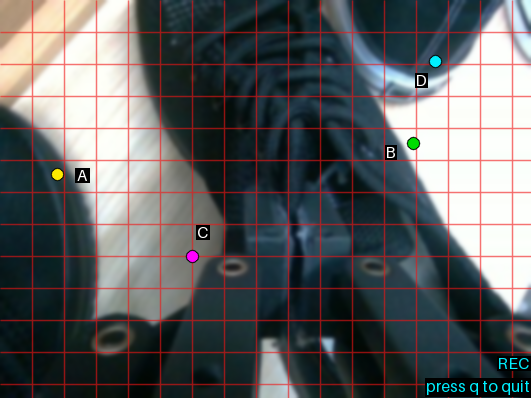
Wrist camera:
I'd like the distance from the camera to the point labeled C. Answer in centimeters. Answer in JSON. {"value_cm": 19.3}
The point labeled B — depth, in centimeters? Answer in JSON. {"value_cm": 21.2}
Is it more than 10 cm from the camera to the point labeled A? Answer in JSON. {"value": true}
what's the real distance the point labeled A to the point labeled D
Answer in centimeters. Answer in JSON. {"value_cm": 19.3}
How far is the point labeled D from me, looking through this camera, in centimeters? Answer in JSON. {"value_cm": 17.8}
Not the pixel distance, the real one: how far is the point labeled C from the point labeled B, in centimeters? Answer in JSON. {"value_cm": 14.1}
